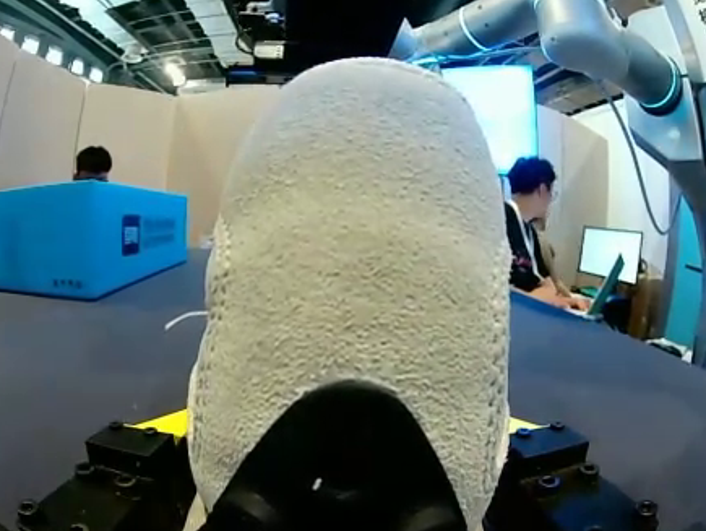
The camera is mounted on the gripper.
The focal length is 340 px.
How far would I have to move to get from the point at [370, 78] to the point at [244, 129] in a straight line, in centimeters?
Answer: About 259 centimetres.
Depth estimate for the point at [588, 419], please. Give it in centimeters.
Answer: About 16 centimetres.
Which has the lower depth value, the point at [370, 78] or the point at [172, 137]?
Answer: The point at [370, 78].
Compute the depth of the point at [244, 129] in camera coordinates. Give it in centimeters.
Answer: About 232 centimetres.
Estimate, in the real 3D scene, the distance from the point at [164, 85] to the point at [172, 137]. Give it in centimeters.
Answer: About 335 centimetres.
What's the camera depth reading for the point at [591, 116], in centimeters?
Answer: About 268 centimetres.
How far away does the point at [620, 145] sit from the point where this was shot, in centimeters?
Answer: About 227 centimetres.
